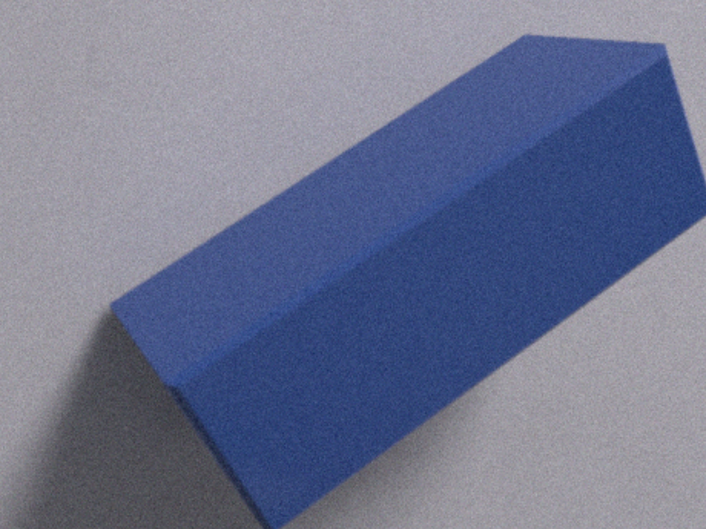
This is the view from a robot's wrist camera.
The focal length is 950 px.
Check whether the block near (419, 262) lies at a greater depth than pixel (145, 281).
no
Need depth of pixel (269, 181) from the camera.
about 168 mm
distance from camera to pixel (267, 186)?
about 168 mm
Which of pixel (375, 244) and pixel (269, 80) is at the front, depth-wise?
pixel (375, 244)
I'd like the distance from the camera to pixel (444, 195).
about 139 mm
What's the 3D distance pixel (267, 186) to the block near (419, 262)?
about 41 mm
